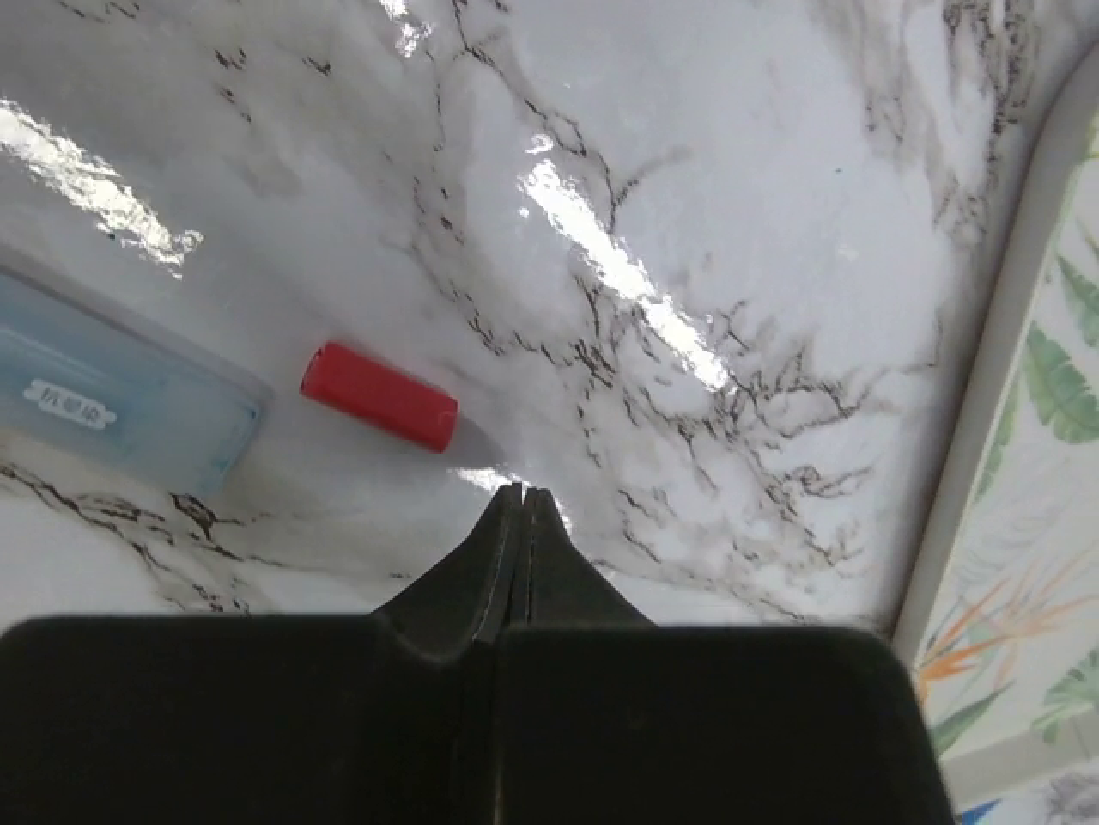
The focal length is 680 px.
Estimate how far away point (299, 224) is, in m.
0.122
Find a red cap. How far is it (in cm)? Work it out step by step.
Location: (380, 397)
Opposite edges: (311, 364), (452, 432)
Size in pixels = √((452 − 311)² + (432 − 364)²) = 157 px
Actual size ≈ 3.1 cm
Depth = focal length × actual size ÷ size in pixels = 680 × 3.1 ÷ 157 = 13.4 cm
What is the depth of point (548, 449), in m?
0.161
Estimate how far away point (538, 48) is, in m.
0.122
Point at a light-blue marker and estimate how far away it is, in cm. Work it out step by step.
Location: (122, 387)
Opposite edges: (70, 451), (139, 317)
Size in pixels = √((139 − 70)² + (451 − 317)²) = 151 px
Actual size ≈ 2.6 cm
Depth = focal length × actual size ÷ size in pixels = 680 × 2.6 ÷ 151 = 11.7 cm
